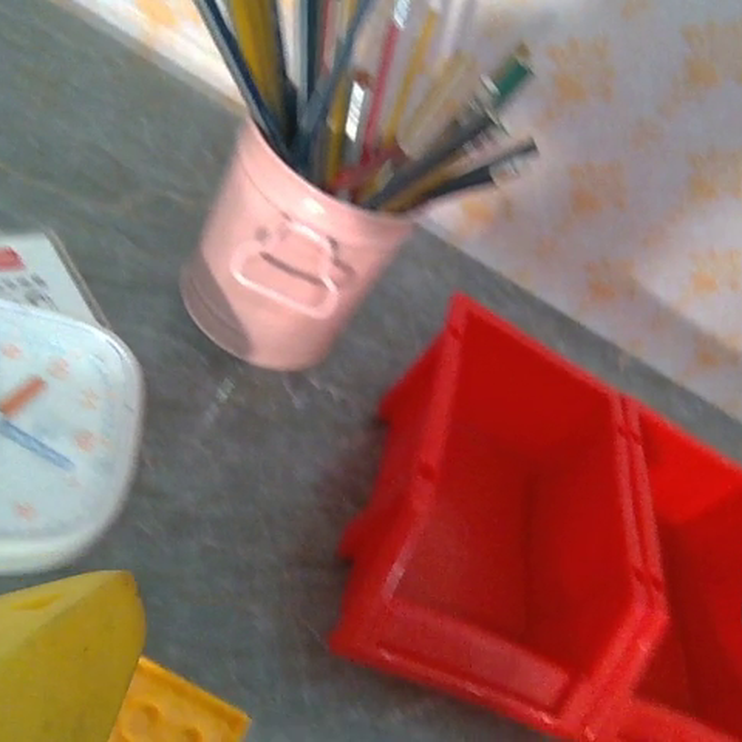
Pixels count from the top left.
- How far ahead of your fingertips is the white clock at x=17, y=432, counting only the way the gripper faces?
- That'd be 10.6 cm.
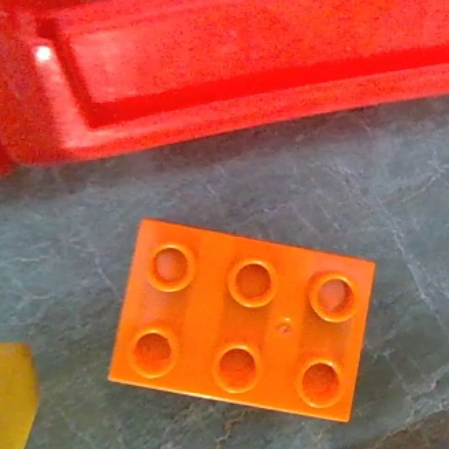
- How far ahead of your fingertips is the flat orange six-stud brick at x=242, y=319, counting only the way the gripper faces?
- That'd be 1.2 cm.
